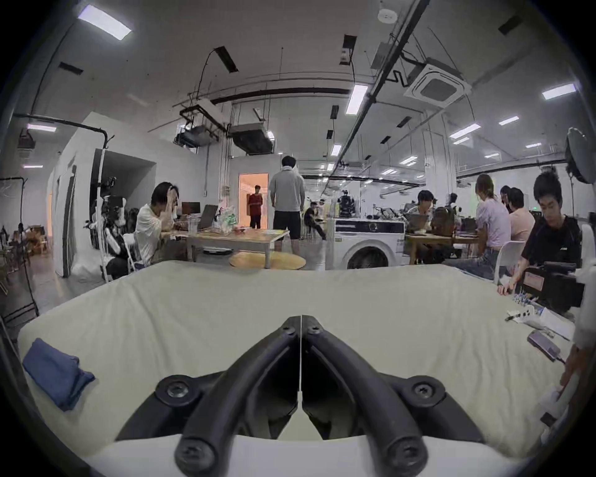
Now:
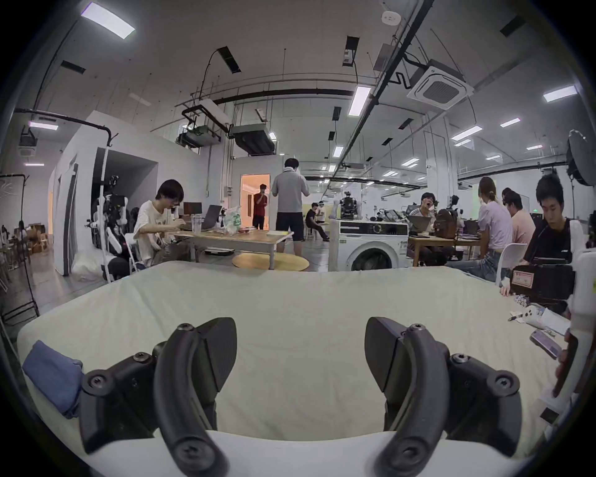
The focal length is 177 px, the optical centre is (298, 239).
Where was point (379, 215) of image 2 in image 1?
[376, 213]
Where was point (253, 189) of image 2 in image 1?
[251, 188]
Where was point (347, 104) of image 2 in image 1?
[345, 102]
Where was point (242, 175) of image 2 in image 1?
[240, 174]
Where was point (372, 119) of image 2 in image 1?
[370, 117]
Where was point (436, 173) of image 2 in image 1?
[434, 171]
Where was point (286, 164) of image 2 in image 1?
[284, 163]
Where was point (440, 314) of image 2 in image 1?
[434, 314]
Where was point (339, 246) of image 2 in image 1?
[334, 244]
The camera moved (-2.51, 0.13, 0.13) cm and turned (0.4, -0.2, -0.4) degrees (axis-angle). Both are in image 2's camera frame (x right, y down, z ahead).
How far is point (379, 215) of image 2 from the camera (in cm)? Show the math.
Same point in image 1: (376, 213)
Lens distortion: too large to triangulate
Estimated depth ≈ 165.5 cm
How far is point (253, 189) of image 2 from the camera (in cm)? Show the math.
Same point in image 1: (251, 188)
Lens distortion: small
Corrected for the turn = (251, 188) rotated by (-0.4, 0.2, 0.4) degrees = (252, 189)
Parallax in x = 252 - 253 = -1 px, too small to triangulate
Estimated depth ≈ 622.3 cm
